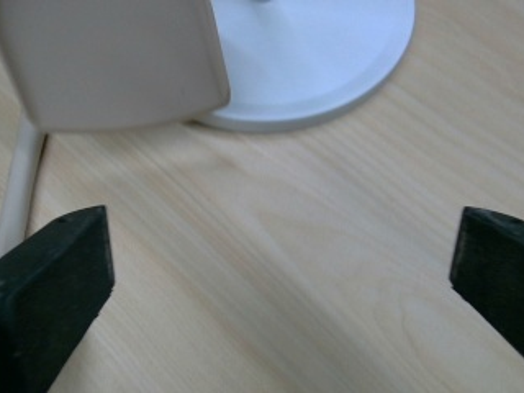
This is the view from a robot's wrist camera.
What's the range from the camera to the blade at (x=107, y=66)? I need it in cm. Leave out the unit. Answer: 17.2
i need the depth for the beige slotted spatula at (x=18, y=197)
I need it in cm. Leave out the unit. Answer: 19.4
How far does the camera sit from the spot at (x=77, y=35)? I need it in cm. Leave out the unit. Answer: 16.3
